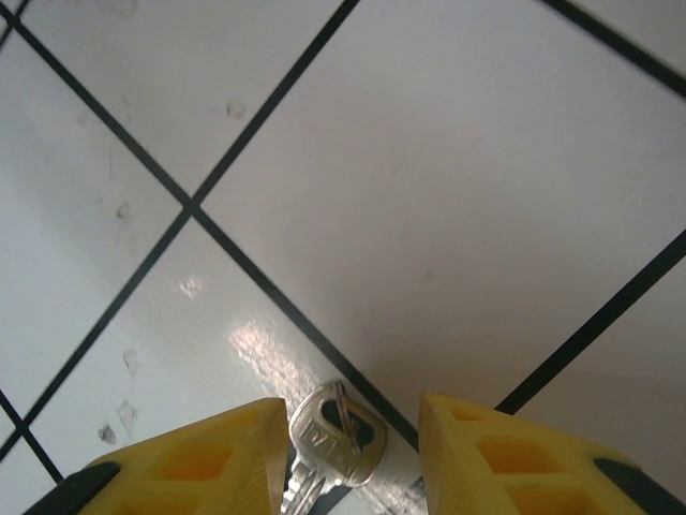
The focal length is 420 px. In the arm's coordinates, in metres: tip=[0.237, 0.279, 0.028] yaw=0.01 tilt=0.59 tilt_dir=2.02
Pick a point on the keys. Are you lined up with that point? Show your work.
Keys: pixel (327, 445)
Spot straight below the gripper: (370, 398)
Offset right in the image ≈ -0.011 m
Offset up in the image ≈ -0.013 m
Image right, in the arm's axes = (cos(yaw), sin(yaw)) = (cos(0.01), sin(0.01)) = (1.000, 0.010)
Image up, in the arm's axes = (-sin(yaw), cos(yaw)) = (-0.010, 1.000)
Move = offset right × image right + offset up × image up = -0.011 × (1.000, 0.010) + (-0.013) × (-0.010, 1.000) = (-0.011, -0.013) m
Target = tip + move = (0.237, 0.279) + (-0.011, -0.013) = (0.226, 0.266) m
Distance to move = √((-0.011)² + (-0.013)²) = 0.017 m
Lined up (within 0.02 m)? 0.017 < 0.02, so yes
